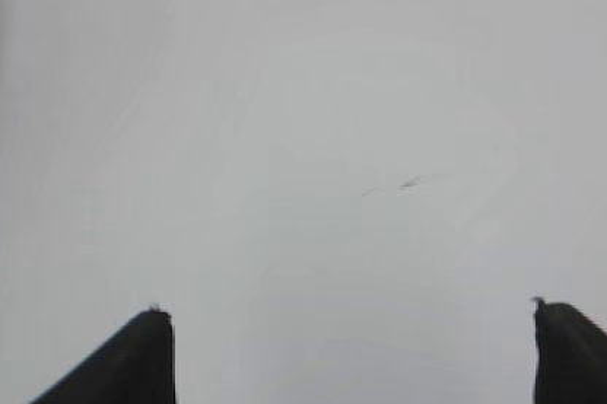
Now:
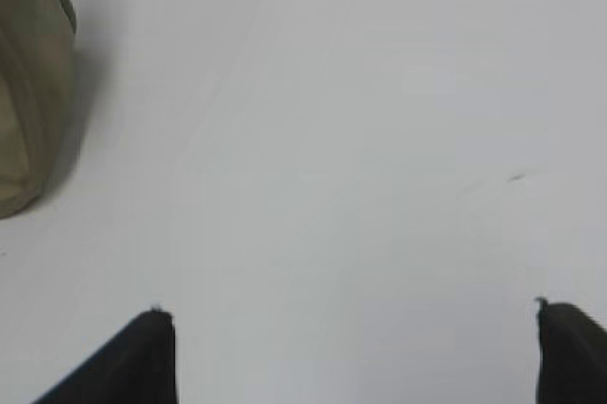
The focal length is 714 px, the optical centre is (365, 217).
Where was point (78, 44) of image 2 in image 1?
out of view
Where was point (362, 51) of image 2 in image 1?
[260, 55]
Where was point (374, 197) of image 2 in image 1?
[272, 202]
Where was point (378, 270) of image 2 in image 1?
[276, 275]
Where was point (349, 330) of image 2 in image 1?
[246, 336]
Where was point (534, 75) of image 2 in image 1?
[430, 82]
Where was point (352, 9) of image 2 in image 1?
[250, 12]
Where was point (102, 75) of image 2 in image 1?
out of view
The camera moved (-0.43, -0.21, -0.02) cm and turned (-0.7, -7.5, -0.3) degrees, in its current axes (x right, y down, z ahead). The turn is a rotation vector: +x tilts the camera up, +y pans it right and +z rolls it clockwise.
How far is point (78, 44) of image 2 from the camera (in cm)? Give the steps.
In image 1: out of view, so can't triangulate
Depth ≈ 46.4 cm
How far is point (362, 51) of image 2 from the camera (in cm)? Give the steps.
In image 1: (260, 55)
Lens distortion: small
Without the rotation = (260, 55) rotated by (0.7, 7.5, 0.3) degrees = (355, 47)
Shift in x = 355 - 362 = -7 px, too small to triangulate
Depth ≈ 43.4 cm
